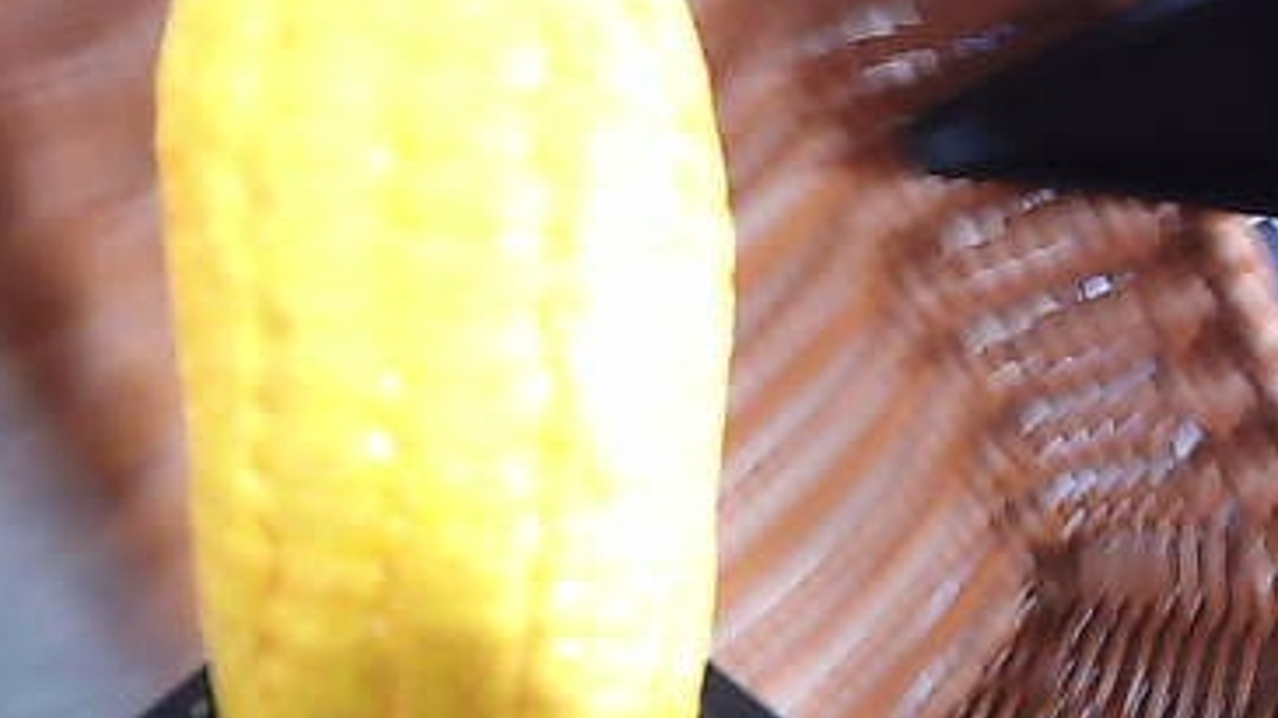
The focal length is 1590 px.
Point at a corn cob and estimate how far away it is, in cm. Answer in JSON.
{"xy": [449, 492], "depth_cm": 9.9}
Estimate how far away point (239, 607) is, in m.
0.11
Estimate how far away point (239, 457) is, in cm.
10.3
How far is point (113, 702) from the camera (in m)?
0.34
